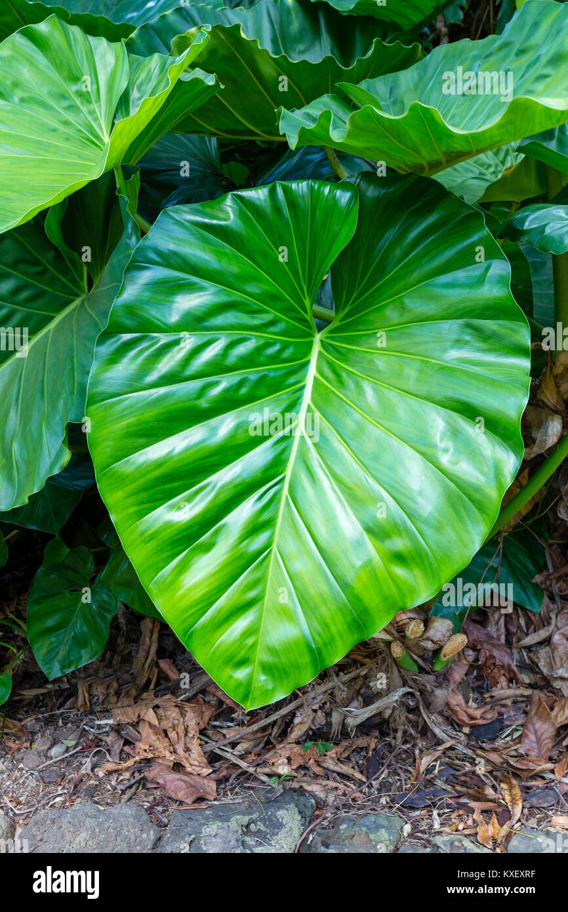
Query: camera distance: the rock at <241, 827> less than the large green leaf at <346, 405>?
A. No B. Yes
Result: A.
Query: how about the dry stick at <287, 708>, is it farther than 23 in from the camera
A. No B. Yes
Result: B.
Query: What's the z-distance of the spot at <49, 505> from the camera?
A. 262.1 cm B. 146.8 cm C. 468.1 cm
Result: B.
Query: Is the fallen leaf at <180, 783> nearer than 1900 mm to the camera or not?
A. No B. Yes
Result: B.
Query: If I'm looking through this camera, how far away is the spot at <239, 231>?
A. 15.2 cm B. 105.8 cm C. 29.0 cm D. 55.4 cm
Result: B.
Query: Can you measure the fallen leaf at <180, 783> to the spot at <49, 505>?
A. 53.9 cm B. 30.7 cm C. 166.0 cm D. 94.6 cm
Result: A.
